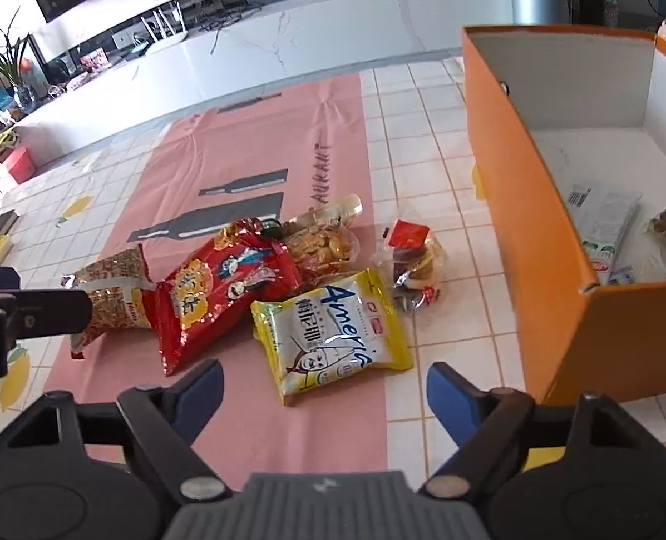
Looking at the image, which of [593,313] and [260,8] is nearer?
[593,313]

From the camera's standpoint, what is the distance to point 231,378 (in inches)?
10.67

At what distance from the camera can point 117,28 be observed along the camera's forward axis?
1.614 m

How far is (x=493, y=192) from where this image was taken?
29.4 centimetres

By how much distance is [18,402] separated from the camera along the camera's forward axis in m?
0.294

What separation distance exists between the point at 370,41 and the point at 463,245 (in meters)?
1.554

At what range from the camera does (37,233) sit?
49.4 centimetres

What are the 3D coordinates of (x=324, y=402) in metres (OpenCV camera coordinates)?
(-0.005, 0.081, 0.246)

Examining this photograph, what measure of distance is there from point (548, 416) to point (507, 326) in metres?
0.186

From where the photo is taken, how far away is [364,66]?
1574 mm

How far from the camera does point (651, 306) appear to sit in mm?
126

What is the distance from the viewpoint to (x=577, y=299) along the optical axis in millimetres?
135

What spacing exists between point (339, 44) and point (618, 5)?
5.171ft

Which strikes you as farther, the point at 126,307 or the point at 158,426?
the point at 126,307

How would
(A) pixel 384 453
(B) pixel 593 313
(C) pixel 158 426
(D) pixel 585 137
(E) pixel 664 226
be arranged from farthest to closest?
1. (D) pixel 585 137
2. (E) pixel 664 226
3. (A) pixel 384 453
4. (B) pixel 593 313
5. (C) pixel 158 426

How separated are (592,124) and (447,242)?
9.20 inches

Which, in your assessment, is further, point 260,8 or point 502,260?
point 260,8

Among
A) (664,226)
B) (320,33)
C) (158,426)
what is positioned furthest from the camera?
(320,33)

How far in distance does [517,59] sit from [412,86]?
7.34 inches

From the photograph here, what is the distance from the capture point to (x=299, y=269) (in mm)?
286

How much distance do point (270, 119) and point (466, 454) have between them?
0.495 metres

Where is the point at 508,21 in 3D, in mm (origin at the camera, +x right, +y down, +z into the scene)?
(752, -1060, 1435)

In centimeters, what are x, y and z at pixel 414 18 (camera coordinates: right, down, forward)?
(33.9, -103.3, 147.0)
